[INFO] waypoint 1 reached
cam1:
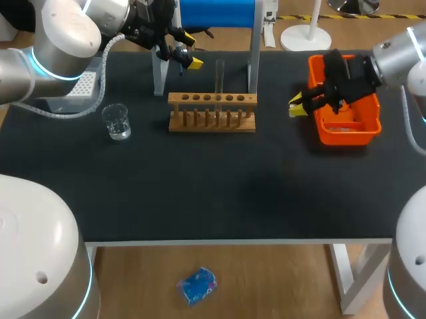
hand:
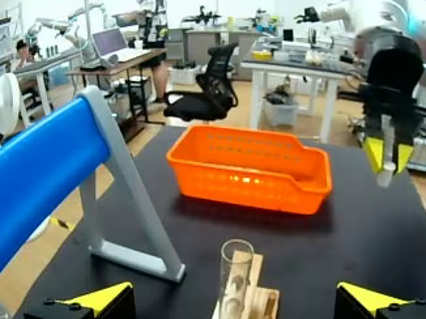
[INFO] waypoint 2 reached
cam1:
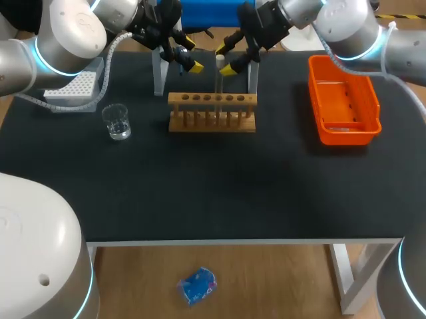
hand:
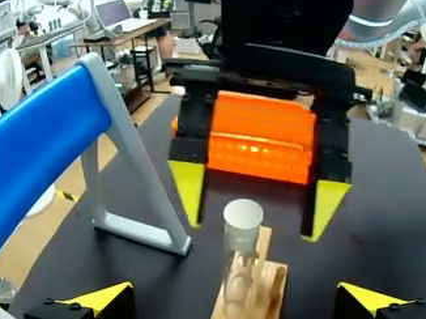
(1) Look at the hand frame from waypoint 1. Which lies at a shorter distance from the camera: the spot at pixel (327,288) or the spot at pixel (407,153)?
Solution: the spot at pixel (407,153)
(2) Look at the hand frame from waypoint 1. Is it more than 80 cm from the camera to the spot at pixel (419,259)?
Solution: no
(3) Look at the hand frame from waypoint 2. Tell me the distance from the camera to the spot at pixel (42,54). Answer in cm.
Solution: 240.6 cm
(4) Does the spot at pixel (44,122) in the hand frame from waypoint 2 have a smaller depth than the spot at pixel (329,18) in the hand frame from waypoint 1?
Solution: yes
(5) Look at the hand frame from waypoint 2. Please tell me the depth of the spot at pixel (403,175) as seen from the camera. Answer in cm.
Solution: 48.7 cm
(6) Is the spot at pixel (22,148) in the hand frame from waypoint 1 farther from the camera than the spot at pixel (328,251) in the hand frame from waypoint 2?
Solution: no
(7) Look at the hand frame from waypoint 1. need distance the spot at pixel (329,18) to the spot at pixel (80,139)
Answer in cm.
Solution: 172.8 cm
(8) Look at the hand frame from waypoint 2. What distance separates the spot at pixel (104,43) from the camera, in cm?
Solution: 164.7 cm
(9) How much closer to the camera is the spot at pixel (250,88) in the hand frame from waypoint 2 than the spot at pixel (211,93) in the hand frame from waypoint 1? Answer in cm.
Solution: 173.7 cm
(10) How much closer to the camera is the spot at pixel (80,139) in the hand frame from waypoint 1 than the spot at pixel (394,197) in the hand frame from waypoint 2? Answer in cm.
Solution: 19.8 cm
